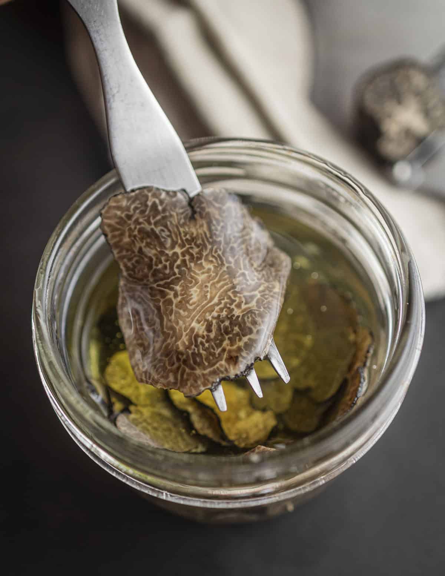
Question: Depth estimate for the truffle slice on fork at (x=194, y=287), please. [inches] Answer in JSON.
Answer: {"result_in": 7.5}

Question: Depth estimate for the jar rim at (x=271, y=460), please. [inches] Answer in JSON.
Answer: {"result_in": 6.8}

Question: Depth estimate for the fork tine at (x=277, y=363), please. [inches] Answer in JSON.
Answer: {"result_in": 7.7}

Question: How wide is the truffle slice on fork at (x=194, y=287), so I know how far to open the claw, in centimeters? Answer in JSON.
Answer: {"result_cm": 3.7}

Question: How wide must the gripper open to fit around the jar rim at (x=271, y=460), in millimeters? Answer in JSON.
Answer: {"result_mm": 76}

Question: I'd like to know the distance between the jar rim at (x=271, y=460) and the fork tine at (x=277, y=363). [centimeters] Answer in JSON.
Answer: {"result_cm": 2.8}

